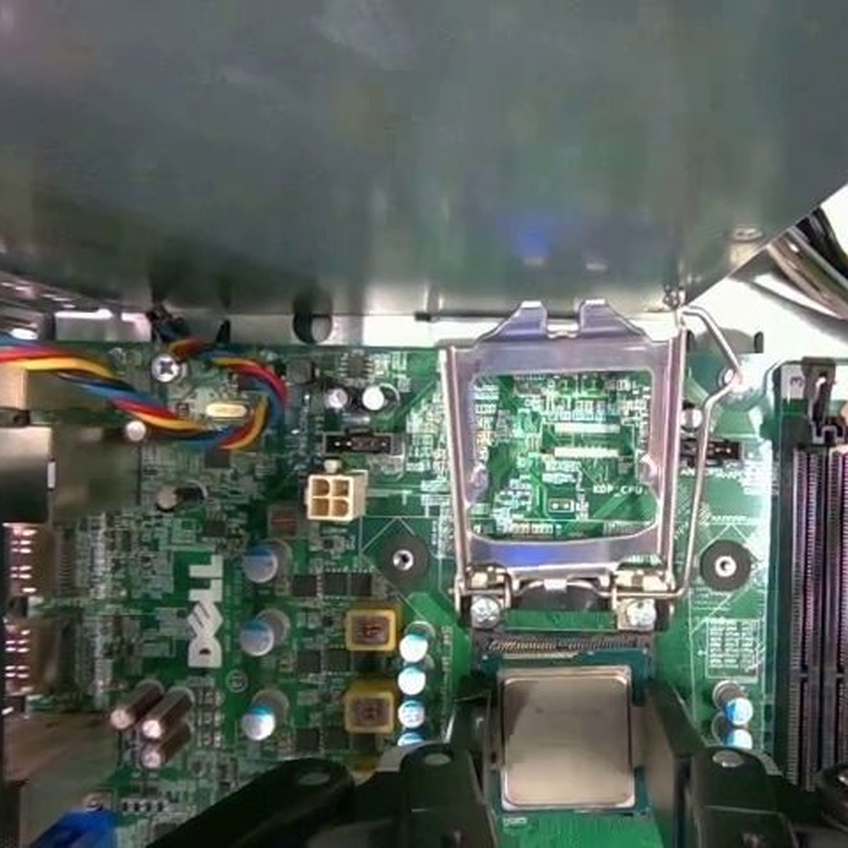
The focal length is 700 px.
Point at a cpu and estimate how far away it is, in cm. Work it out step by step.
Pixel: (566, 741)
Edges: (564, 666), (566, 809)
Span in the image = √((566 - 564)² + (809 - 666)²) = 143 px
True span ≈ 3.2 cm
Depth = focal length · true span / span in the image = 700 · 3.2 / 143 = 15.7 cm
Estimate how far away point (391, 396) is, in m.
0.157
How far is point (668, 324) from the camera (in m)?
0.162
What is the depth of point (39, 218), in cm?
9.3
